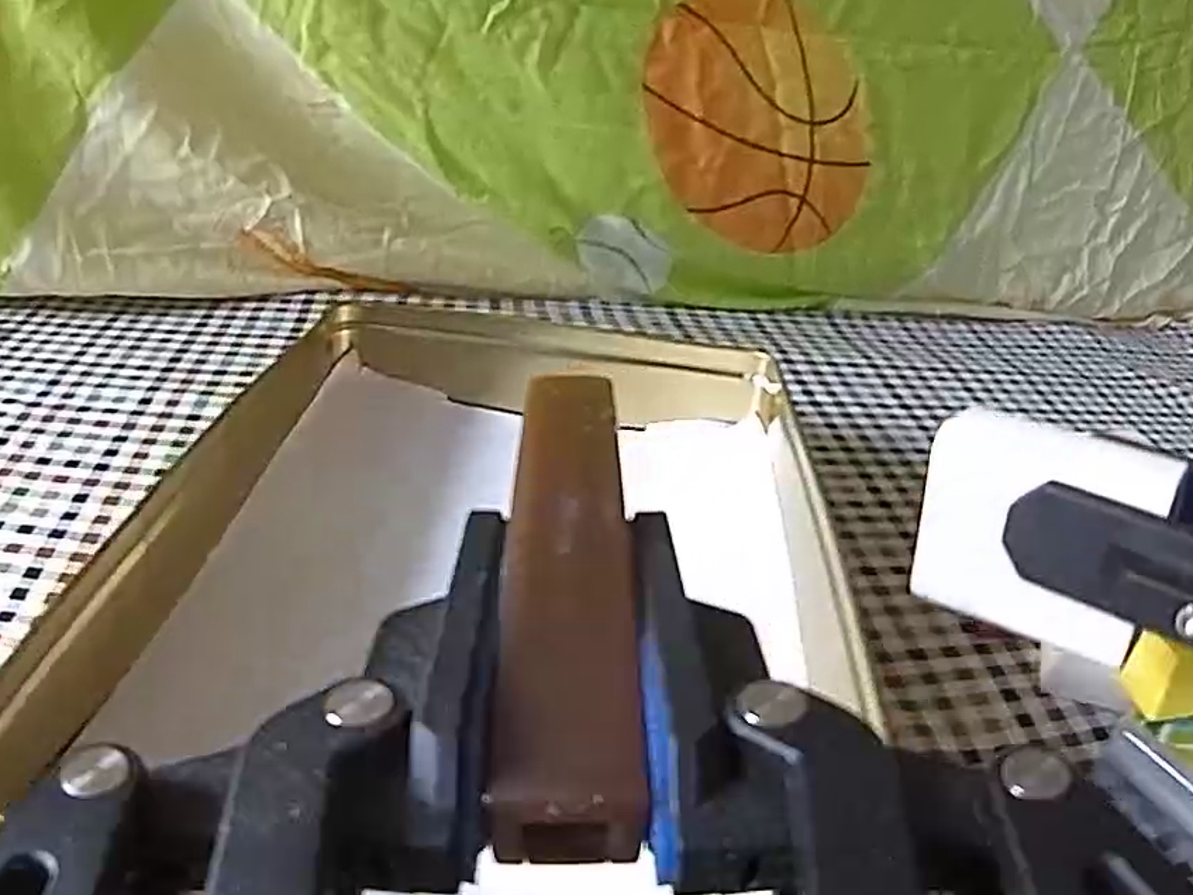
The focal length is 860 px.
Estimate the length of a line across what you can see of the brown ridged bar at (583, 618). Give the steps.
Physical span ≈ 1.6 cm
Edge pixels: (499, 618), (635, 618)
Span in pixels = 635 - 499 = 136 px
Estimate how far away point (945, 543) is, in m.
0.143
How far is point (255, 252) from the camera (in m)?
0.481
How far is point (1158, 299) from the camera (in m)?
0.600
